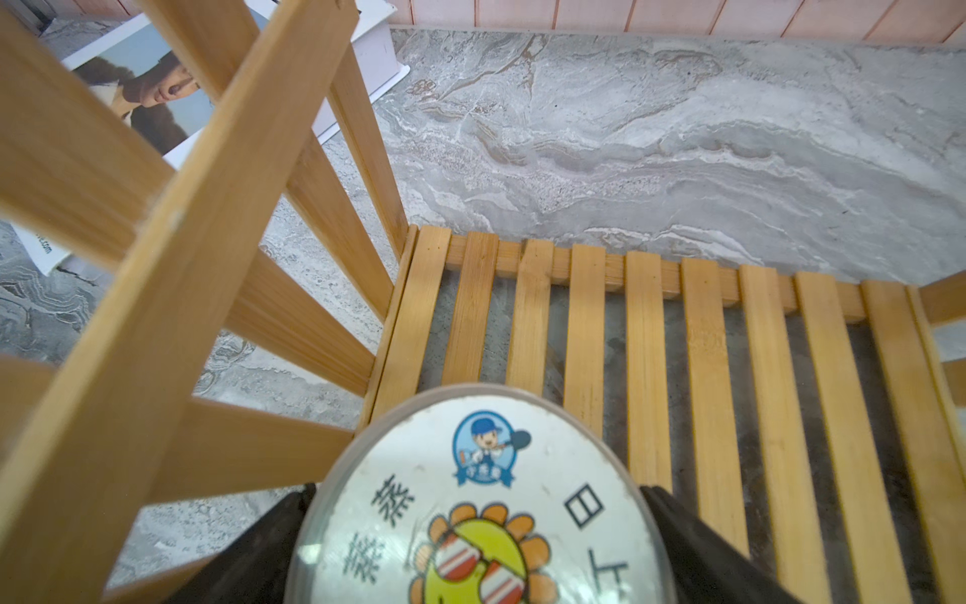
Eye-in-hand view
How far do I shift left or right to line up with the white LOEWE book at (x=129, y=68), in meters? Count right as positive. -0.245
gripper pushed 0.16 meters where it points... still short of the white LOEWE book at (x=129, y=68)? Yes
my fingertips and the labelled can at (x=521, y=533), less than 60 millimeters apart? Yes
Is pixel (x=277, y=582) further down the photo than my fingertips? Yes
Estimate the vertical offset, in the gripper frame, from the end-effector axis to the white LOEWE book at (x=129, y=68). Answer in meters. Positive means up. 0.123
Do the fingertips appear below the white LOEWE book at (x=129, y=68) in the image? Yes
